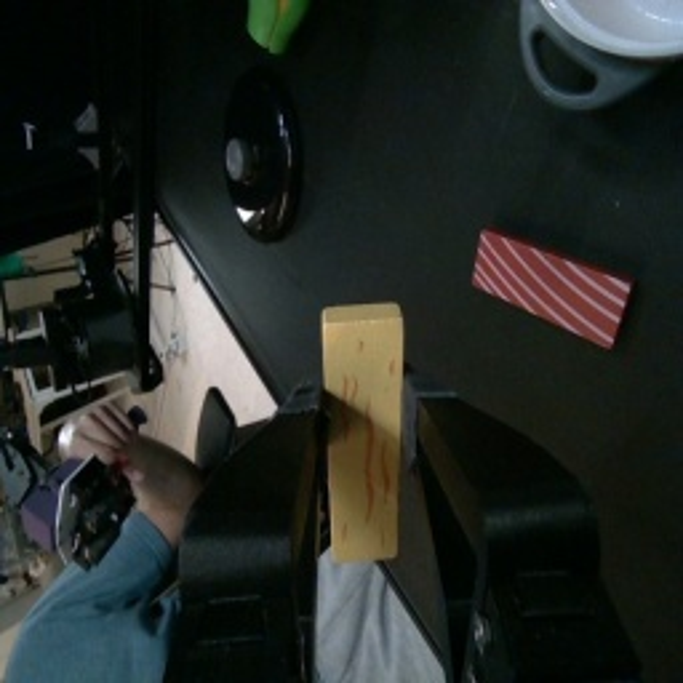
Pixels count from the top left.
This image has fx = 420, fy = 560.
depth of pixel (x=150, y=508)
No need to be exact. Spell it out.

Twenty-six inches

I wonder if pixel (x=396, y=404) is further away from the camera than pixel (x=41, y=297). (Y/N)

N

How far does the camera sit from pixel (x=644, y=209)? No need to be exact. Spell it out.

Seven inches

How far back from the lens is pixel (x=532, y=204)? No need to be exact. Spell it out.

Eight inches

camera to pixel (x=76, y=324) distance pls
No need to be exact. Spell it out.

Twenty-five inches

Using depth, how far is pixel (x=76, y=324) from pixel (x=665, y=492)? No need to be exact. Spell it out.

Twenty-eight inches

